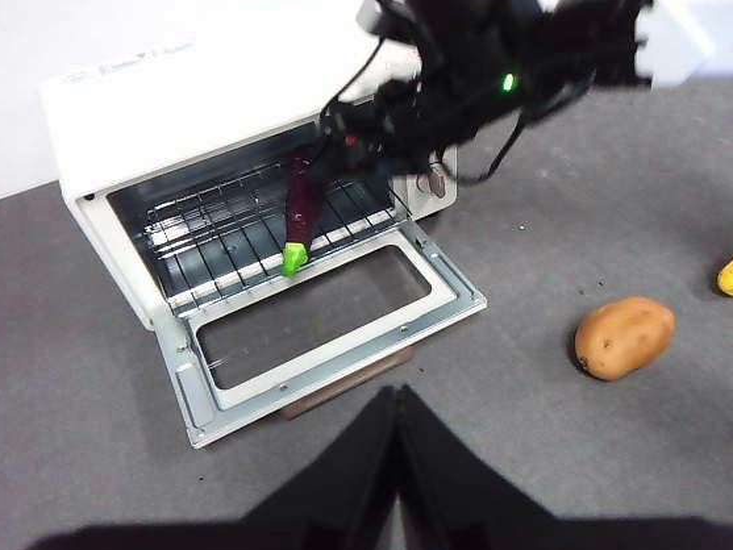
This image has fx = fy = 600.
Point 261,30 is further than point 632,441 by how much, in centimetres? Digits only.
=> 13.8
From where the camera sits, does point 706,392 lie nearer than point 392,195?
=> yes
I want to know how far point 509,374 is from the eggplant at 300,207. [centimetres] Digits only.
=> 25.5
